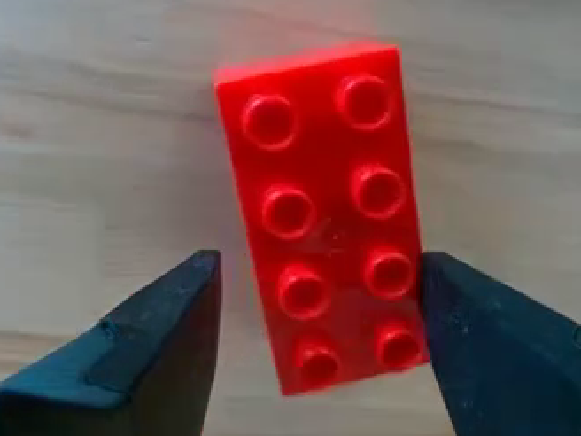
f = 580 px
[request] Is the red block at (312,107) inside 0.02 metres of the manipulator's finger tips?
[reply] no
